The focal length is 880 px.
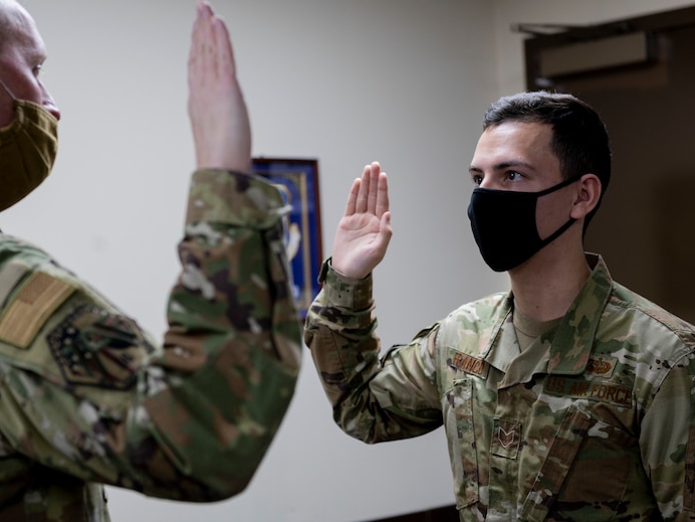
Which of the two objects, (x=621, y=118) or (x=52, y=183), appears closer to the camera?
(x=52, y=183)

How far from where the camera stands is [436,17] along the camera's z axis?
152 inches

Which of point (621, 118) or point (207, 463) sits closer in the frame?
point (207, 463)

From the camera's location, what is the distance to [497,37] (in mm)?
4054

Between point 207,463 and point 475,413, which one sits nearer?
point 207,463

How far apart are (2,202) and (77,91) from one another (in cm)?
179

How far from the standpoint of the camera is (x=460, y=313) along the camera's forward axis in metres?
1.89

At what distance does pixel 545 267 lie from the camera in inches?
67.6

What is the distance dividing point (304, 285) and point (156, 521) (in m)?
1.01

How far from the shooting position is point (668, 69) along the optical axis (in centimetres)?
336

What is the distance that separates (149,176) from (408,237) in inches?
46.7

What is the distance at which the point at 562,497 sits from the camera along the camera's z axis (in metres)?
1.56

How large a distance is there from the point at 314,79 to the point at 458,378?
1963 millimetres

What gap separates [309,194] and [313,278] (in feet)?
1.06

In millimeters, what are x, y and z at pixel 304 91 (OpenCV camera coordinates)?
(-166, -660, 3414)

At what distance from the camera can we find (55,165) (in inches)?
110

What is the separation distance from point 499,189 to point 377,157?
6.36 feet

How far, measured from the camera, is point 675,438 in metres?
1.47

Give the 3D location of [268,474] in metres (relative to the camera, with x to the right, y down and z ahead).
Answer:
(-0.29, 0.79, 3.24)

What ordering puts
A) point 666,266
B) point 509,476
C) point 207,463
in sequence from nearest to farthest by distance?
1. point 207,463
2. point 509,476
3. point 666,266

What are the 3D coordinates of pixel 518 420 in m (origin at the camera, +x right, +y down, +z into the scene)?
(0.32, 0.30, 1.64)

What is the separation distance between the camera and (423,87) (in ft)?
12.5

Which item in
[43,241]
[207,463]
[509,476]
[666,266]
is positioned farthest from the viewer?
[666,266]
